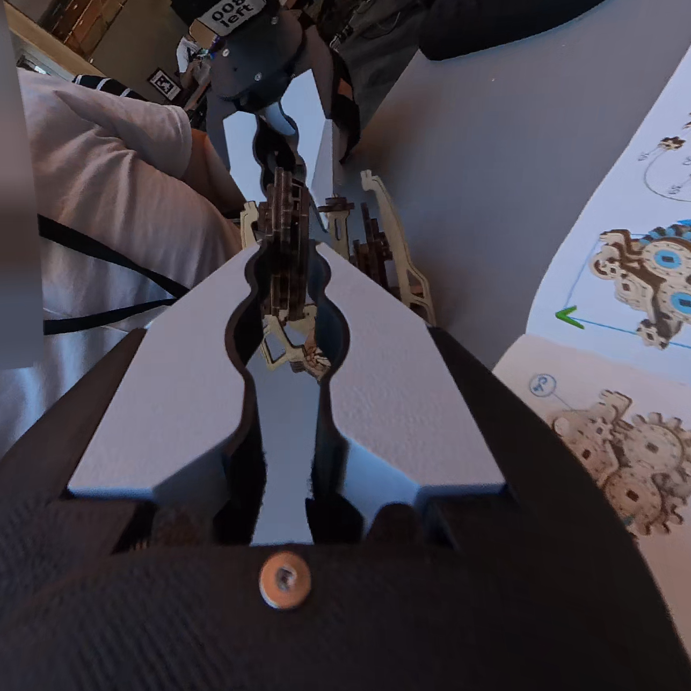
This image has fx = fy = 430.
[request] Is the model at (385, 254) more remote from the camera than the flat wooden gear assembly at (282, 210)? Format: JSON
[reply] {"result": true}
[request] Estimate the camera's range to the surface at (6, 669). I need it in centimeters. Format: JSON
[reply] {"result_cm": 4.5}
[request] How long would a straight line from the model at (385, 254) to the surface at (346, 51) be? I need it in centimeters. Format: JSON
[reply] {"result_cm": 368.1}
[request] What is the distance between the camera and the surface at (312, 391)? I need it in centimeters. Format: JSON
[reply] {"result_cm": 24.6}
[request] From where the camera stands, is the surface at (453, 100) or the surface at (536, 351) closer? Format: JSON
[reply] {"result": "surface at (536, 351)"}
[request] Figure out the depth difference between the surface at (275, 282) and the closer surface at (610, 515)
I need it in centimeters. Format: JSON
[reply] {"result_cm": 7.2}
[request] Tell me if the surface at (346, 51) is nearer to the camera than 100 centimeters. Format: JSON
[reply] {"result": false}
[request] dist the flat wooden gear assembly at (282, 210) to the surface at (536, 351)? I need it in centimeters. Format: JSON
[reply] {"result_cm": 9.9}
